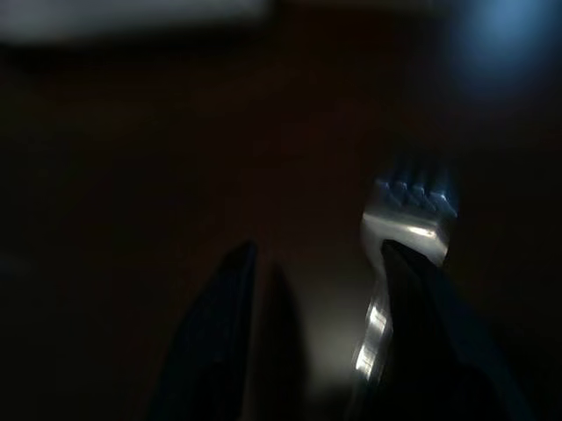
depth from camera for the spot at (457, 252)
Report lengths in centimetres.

11 centimetres

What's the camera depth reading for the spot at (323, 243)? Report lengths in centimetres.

12 centimetres

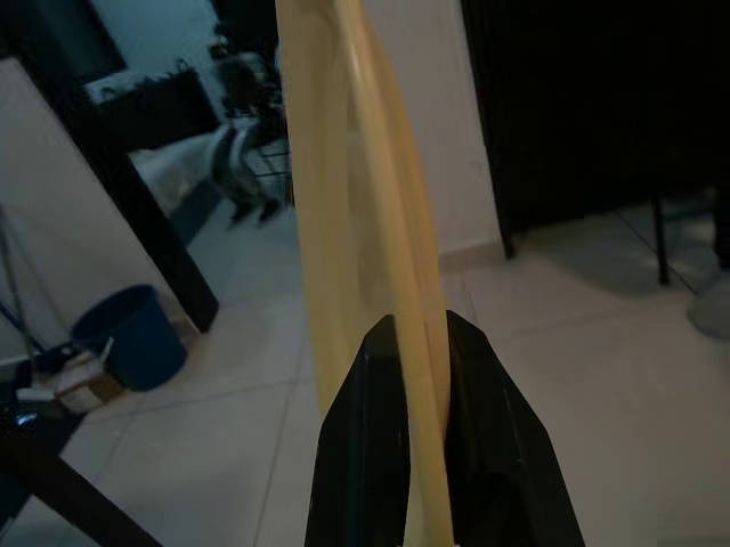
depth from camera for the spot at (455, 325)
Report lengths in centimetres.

9 centimetres

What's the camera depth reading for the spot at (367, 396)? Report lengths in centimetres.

7 centimetres

